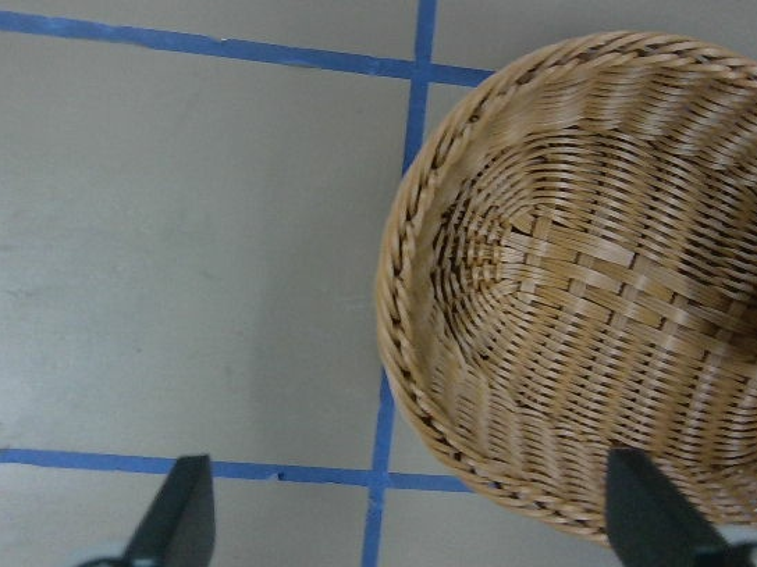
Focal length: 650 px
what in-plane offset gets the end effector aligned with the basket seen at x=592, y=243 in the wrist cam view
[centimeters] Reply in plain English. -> 11.6 cm to the right and 3.3 cm up to line up with the basket seen at x=592, y=243.
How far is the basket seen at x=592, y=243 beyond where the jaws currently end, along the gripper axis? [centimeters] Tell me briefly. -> 20.2 cm along the approach axis.
